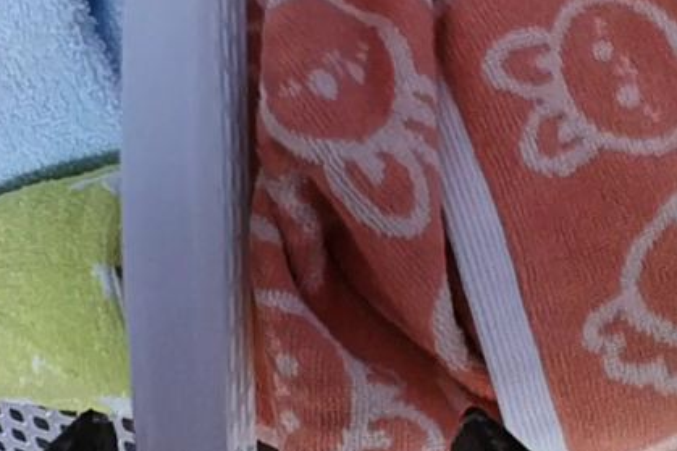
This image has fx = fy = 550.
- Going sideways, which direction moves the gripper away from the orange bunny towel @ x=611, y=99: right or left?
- Left.
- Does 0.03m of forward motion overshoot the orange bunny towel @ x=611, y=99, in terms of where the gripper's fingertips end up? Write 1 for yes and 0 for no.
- 0
